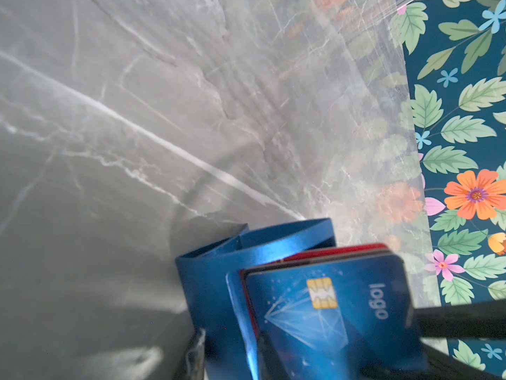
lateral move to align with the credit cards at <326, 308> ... Right 29 mm.
